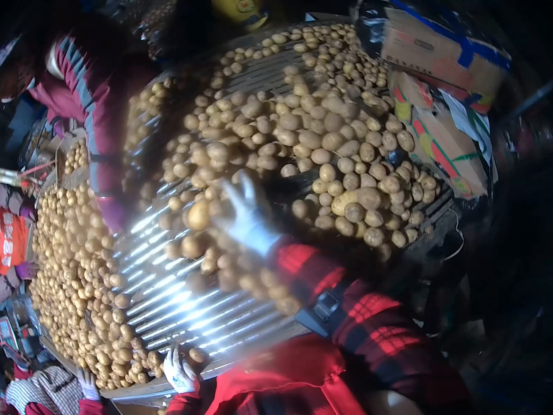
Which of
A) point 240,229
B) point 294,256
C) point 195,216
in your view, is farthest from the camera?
point 195,216

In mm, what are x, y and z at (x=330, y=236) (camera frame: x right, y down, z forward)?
(127, 67, 485)

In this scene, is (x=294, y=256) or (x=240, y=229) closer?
(x=294, y=256)

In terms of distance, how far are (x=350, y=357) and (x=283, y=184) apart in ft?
1.384

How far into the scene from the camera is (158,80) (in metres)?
0.610

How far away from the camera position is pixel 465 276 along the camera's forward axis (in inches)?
44.41

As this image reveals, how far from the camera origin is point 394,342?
184mm

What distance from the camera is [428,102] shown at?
15.19 inches

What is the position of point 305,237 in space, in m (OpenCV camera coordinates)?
(0.066, 0.069, 0.483)

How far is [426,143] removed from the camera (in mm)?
455

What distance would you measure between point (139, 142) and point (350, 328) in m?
0.757

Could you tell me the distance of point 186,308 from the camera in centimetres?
49.6

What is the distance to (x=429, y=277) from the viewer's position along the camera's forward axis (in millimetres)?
1086

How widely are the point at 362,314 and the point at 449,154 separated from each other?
465 mm

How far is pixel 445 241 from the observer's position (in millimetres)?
1129

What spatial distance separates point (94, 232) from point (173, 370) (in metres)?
0.489

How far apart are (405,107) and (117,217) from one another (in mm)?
896

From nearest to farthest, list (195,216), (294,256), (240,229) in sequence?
(294,256), (240,229), (195,216)

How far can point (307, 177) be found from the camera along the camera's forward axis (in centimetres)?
54.9

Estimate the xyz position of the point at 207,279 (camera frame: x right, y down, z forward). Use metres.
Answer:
(-0.180, 0.184, 0.512)

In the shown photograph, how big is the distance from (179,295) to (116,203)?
14.16 inches
